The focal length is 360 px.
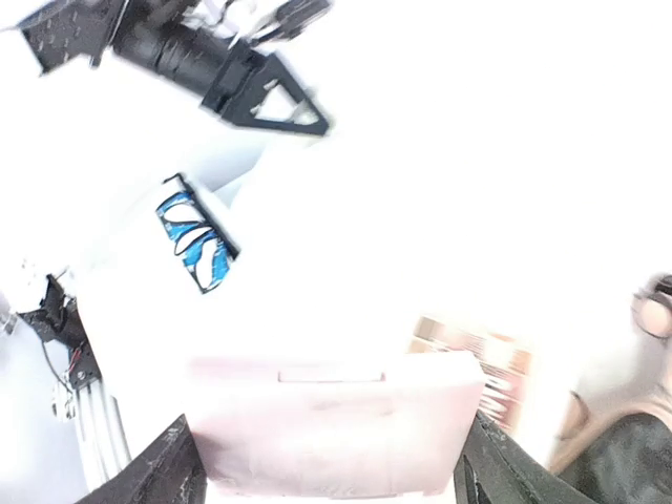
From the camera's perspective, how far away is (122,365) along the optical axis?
14.81 inches

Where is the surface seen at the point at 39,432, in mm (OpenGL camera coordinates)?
(-517, -319, -443)

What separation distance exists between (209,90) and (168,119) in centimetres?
37.5

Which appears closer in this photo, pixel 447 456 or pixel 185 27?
pixel 447 456

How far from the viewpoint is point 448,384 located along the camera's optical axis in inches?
2.86

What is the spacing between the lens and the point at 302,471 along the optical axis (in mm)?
80

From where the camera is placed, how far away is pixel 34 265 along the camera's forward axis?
0.407 metres

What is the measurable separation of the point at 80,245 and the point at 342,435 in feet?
2.129

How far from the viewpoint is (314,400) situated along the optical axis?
0.239ft

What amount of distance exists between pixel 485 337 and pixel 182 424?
0.753ft

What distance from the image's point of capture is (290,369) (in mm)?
76

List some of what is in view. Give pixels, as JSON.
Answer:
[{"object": "caster wheel", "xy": [656, 305]}, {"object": "luggage", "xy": [625, 462]}]

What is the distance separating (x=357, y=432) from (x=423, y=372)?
21 millimetres

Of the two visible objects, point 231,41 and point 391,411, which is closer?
point 391,411

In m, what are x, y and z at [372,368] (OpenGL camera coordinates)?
(0.009, -0.025, -0.076)

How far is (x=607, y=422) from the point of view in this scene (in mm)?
242

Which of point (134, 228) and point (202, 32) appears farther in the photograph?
point (134, 228)

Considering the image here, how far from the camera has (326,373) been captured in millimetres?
75
